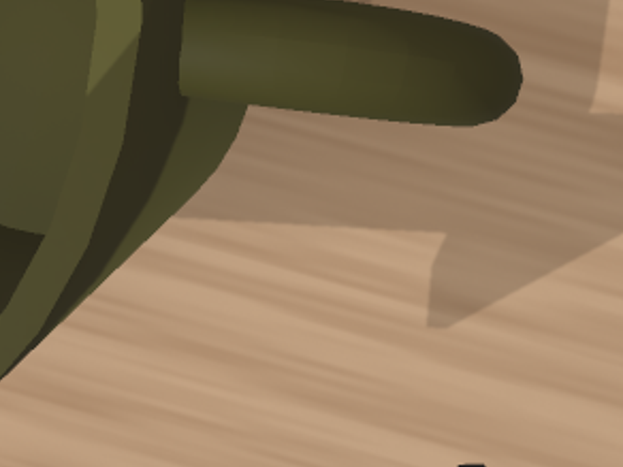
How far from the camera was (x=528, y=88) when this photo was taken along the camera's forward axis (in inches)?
6.10

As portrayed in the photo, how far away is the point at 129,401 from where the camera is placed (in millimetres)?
169

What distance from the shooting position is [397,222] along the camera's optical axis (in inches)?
6.31

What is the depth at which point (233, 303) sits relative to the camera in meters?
0.164

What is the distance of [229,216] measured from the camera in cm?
16.0

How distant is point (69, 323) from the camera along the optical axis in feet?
0.540

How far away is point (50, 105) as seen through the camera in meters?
0.150

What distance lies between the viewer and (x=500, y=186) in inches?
6.25

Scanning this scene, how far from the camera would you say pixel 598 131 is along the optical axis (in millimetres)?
157

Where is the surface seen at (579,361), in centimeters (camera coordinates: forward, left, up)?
(16.7, -6.0, -2.9)
